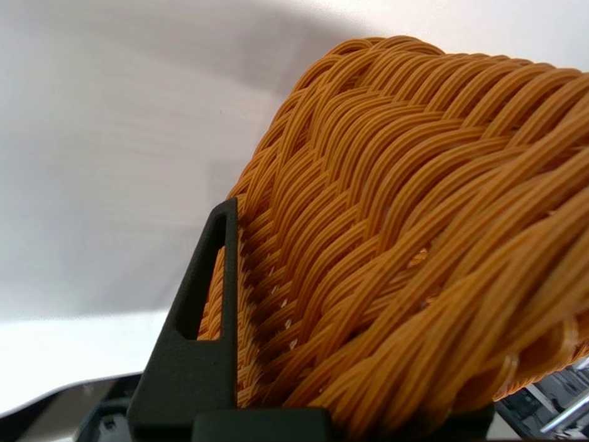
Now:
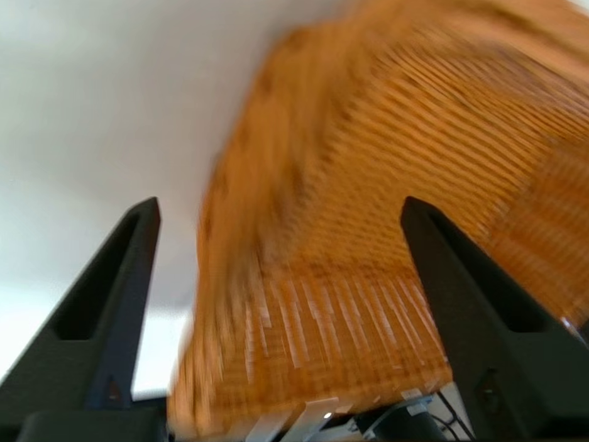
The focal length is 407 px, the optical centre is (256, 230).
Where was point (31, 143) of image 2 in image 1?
[51, 125]
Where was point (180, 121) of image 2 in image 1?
[188, 102]
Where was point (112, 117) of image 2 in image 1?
[126, 99]
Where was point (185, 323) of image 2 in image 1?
hidden
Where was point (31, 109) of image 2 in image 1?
[52, 91]
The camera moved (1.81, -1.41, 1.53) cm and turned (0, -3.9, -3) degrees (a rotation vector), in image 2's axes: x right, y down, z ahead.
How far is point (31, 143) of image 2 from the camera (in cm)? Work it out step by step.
Same point in image 1: (51, 125)
Lens distortion: small
Corrected for the turn = (51, 125) rotated by (0, 3.9, 3) degrees = (90, 119)
Shift in x = 90 - 31 = 59 px
Pixels from centre = 90 - 256 = -166 px
Depth = (focal length × move right - pixels from centre × move ahead) / shift = (407 × 1.81 - (-166) × 1.53) / 59 = (736.67 - (-253.98)) / 59 = 990.65 / 59 = 16.8 cm
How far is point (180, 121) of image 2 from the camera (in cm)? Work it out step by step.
Same point in image 1: (188, 102)
Lens distortion: small
Corrected for the turn = (188, 102) rotated by (0, 3.9, 3) degrees = (223, 100)
Shift in x = 223 - 180 = 43 px
Pixels from centre = 223 - 256 = -33 px
Depth = (focal length × move right - pixels from centre × move ahead) / shift = (407 × 1.81 - (-33) × 1.53) / 43 = (736.67 - (-50.49)) / 43 = 787.16 / 43 = 18.3 cm
